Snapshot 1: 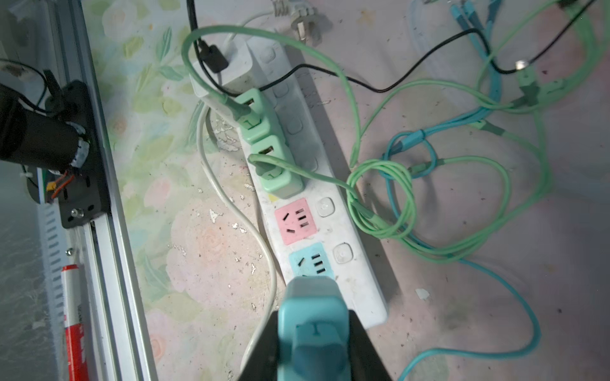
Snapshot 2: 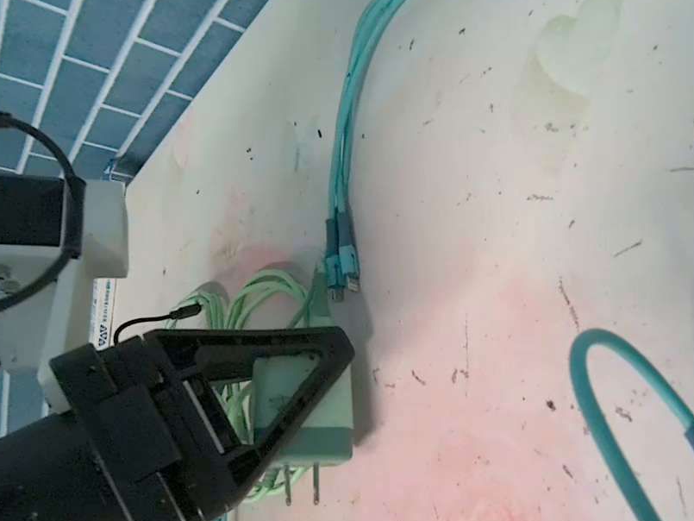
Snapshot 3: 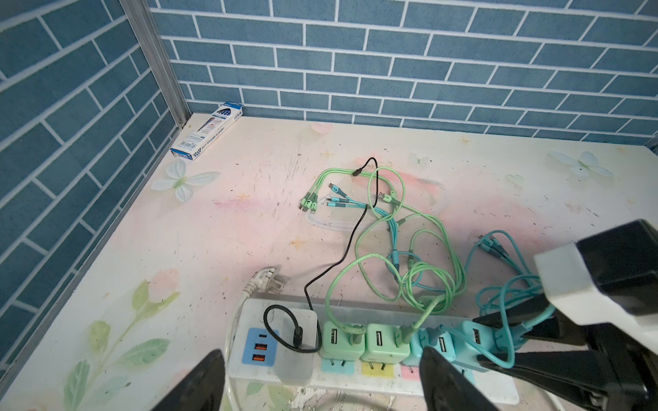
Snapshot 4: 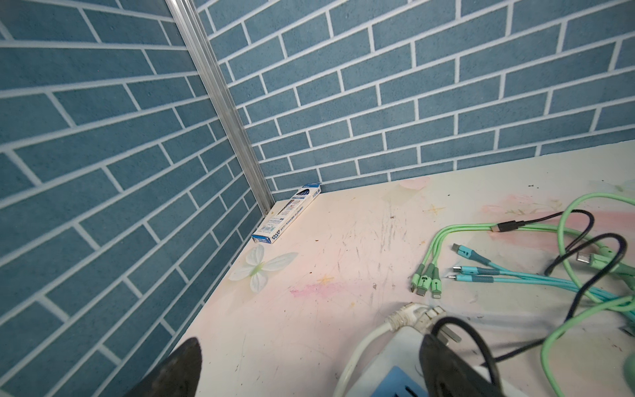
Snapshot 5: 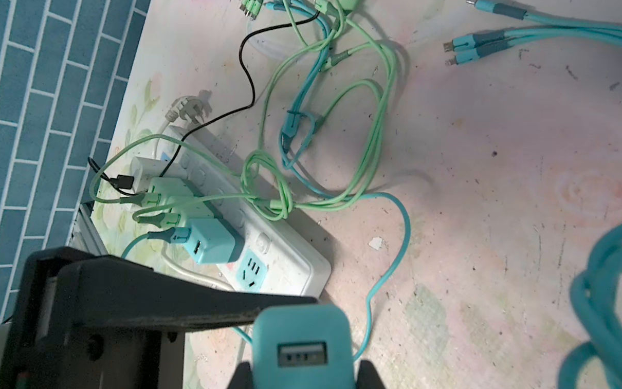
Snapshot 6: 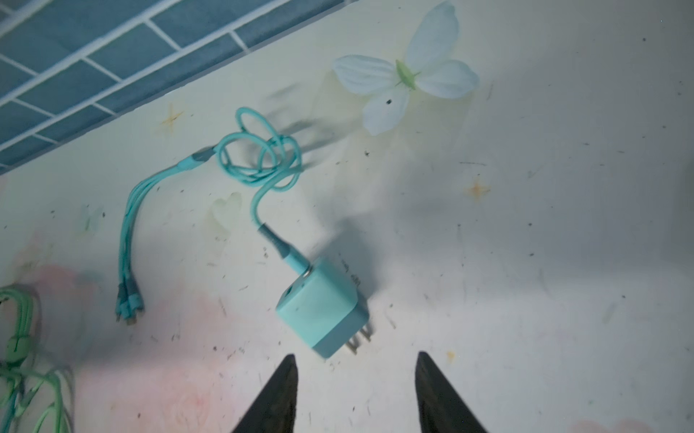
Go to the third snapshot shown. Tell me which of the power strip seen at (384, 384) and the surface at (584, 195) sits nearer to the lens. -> power strip seen at (384, 384)
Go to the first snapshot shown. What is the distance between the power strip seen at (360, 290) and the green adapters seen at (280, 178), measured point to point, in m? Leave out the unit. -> 0.111
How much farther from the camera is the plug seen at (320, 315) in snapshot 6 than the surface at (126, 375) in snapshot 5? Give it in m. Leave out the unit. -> 0.028
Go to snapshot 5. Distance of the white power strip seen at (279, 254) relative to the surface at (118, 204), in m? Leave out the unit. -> 0.432
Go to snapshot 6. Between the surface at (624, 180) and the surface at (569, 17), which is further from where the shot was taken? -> surface at (569, 17)
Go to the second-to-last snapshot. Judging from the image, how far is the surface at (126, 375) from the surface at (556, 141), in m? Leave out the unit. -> 0.249
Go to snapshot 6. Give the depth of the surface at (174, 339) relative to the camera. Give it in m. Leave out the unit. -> 0.218
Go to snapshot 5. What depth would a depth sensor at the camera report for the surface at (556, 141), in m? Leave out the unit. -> 0.215
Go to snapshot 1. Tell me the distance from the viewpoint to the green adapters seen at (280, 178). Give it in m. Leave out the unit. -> 0.164
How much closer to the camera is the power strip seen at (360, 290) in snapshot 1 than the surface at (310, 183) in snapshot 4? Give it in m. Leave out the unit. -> 0.370
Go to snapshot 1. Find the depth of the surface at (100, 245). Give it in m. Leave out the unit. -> 0.283
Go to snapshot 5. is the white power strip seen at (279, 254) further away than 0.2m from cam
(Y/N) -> Y
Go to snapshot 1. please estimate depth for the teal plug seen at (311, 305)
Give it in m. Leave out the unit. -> 0.074
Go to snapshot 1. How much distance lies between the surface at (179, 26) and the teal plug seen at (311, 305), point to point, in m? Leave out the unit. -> 0.394
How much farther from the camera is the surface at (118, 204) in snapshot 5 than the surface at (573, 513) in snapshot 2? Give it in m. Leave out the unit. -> 0.443
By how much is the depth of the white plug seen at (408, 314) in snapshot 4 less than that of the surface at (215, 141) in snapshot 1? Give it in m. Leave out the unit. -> 0.045
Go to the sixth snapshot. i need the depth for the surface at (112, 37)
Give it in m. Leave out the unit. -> 0.251
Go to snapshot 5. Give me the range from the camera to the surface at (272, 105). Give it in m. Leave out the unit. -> 0.374
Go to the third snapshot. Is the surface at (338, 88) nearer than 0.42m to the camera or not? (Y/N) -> N
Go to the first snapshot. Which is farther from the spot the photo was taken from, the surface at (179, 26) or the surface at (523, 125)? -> surface at (179, 26)
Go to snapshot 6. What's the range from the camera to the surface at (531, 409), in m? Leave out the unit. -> 0.139
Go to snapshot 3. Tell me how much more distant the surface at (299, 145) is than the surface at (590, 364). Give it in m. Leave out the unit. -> 0.367
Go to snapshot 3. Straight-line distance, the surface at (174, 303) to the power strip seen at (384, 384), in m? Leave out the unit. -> 0.272
